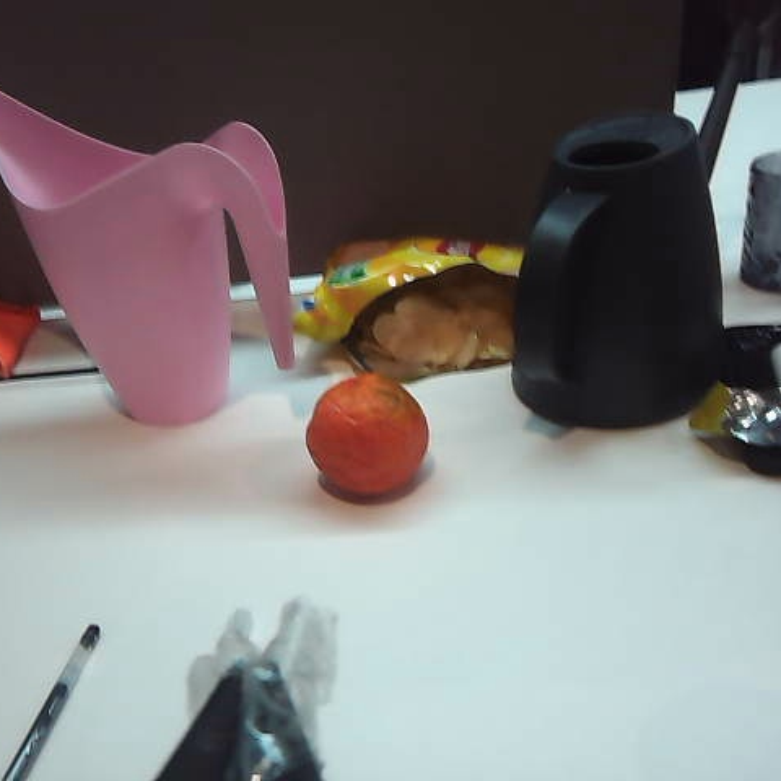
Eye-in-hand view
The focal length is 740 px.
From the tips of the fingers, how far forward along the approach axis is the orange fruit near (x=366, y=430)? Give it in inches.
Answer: 11 inches.
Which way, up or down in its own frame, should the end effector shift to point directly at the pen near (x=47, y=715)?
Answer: Shift down.
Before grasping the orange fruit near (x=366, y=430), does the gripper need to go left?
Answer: No.
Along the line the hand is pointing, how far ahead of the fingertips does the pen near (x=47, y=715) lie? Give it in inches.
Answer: 6 inches.
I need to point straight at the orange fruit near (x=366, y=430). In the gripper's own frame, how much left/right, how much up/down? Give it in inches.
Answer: 1 inch to the right and 6 inches down.
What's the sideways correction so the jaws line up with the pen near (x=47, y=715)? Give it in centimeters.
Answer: 12 centimeters to the left.
